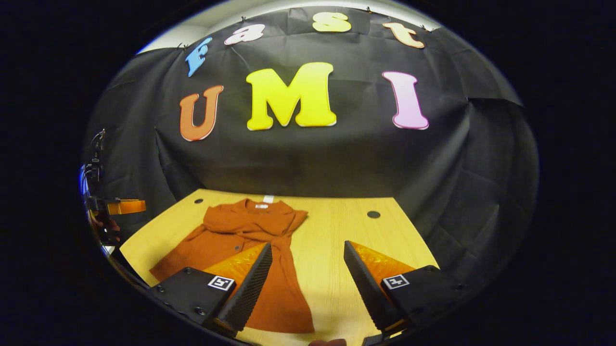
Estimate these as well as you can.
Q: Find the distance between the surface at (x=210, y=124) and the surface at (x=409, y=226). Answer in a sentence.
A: I'd say 97.1 cm.
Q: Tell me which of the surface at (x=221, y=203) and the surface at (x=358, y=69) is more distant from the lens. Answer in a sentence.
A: I think the surface at (x=221, y=203).
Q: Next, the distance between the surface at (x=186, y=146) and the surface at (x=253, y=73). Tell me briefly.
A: About 54.2 cm apart.
